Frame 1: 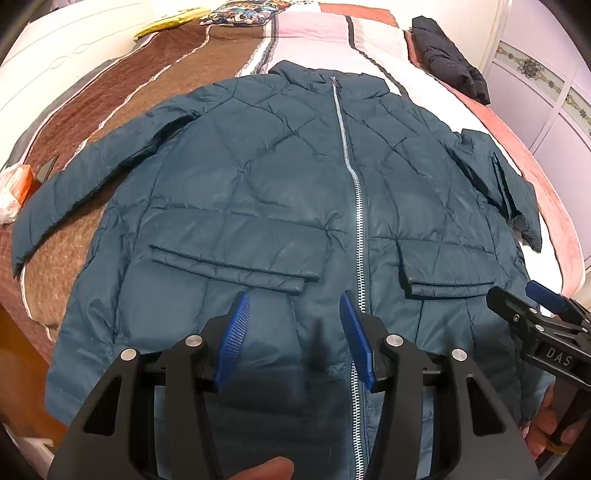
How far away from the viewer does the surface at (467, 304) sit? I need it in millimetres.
roughly 180 millimeters
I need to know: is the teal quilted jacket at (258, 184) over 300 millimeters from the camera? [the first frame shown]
no
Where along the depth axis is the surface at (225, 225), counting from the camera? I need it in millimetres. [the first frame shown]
roughly 180 millimeters
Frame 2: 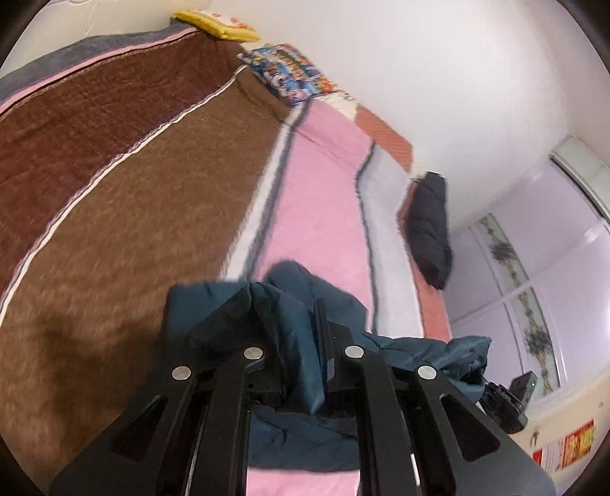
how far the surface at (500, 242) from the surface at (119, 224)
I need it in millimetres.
roughly 2261 millimeters
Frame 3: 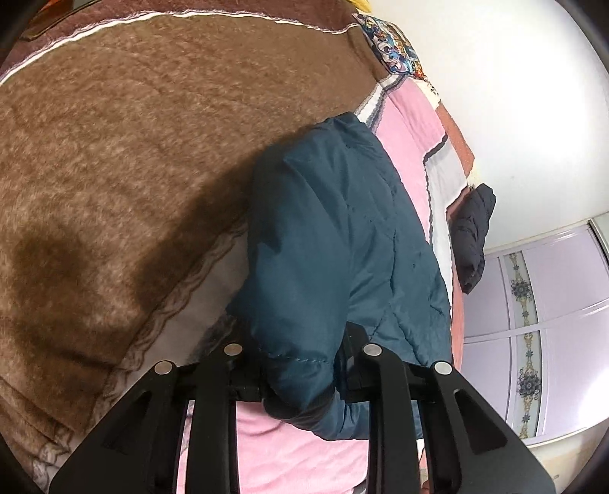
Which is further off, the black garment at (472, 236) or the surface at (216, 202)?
the black garment at (472, 236)
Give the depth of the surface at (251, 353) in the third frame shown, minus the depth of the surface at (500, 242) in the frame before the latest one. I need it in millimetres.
-1377 millimeters
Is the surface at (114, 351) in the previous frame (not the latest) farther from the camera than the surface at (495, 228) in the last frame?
no
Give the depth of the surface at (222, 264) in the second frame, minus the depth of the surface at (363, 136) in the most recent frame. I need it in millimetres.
134 millimeters
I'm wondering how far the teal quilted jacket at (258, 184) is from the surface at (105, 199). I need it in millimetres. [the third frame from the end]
roughly 213 millimeters
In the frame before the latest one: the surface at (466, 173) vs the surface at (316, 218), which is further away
the surface at (466, 173)
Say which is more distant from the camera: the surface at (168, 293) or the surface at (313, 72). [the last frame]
the surface at (313, 72)
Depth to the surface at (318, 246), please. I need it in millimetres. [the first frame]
roughly 180 millimeters
